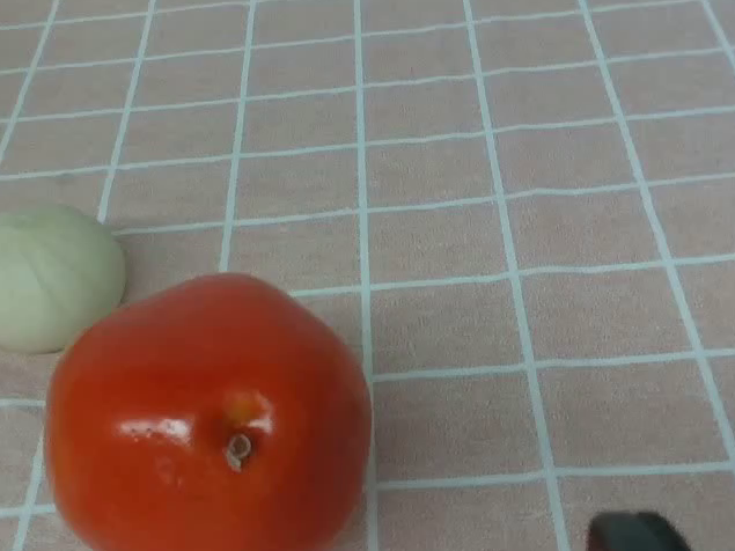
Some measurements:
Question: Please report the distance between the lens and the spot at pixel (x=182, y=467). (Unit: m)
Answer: 0.223

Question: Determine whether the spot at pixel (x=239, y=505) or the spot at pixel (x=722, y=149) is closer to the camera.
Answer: spot at pixel (x=239, y=505)

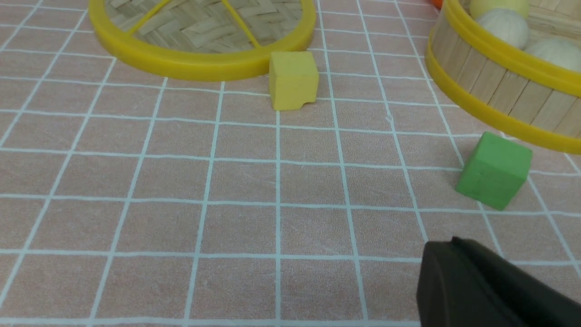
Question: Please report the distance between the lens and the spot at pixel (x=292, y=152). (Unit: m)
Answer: 0.309

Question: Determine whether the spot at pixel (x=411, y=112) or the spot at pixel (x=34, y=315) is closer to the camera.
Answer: spot at pixel (x=34, y=315)

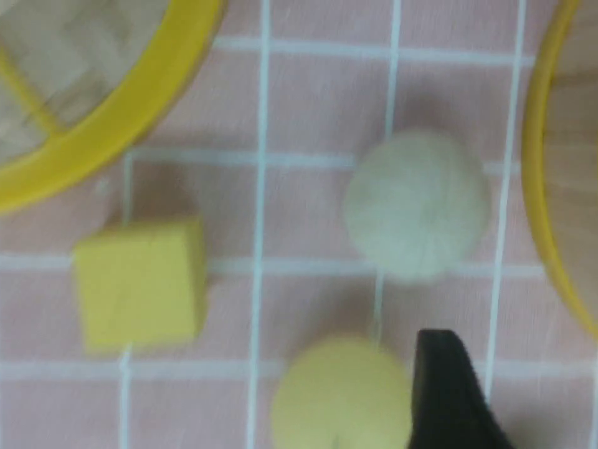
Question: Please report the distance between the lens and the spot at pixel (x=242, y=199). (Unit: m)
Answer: 0.213

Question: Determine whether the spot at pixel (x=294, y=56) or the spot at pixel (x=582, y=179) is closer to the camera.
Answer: spot at pixel (x=582, y=179)

